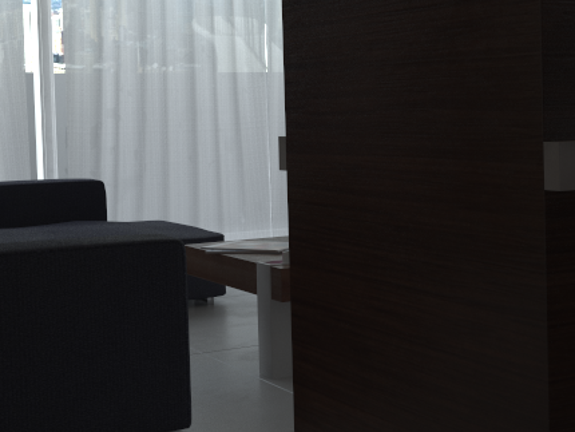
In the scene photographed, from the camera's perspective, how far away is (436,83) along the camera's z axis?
1.61 m

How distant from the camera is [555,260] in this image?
4.68ft

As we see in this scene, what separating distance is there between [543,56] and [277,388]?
221cm

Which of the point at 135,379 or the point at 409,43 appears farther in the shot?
the point at 135,379

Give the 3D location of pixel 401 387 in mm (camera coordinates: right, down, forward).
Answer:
(170, 254, 1758)

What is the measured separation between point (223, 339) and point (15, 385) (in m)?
1.53

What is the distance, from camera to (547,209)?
142 centimetres

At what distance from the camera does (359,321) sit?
1.86 m

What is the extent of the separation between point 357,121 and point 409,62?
0.18 meters

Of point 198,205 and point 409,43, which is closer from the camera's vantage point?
point 409,43

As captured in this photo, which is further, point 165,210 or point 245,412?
point 165,210

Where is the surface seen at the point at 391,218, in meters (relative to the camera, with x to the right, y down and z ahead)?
(0.15, 0.00, 1.75)

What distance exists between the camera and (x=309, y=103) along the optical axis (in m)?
1.97

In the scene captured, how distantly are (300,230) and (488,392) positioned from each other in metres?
0.58

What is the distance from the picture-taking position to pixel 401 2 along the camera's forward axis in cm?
168

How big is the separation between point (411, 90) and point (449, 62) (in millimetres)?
108

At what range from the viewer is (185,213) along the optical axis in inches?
254

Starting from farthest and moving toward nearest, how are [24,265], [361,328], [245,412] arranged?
[245,412] → [24,265] → [361,328]

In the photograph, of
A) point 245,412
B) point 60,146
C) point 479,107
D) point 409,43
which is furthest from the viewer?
point 60,146

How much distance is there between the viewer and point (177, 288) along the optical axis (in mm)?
2928

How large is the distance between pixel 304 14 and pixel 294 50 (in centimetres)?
7

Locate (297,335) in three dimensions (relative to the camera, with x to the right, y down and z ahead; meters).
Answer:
(0.02, 0.21, 2.07)

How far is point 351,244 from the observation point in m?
1.87
